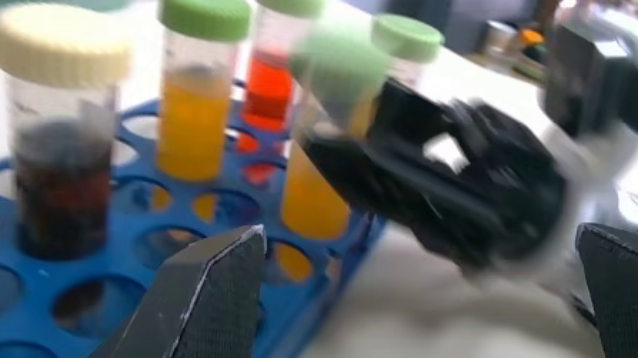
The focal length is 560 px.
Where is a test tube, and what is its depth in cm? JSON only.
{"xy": [62, 56], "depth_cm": 14.3}
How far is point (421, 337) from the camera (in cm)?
26.1
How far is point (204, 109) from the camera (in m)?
0.226
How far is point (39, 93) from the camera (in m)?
0.149
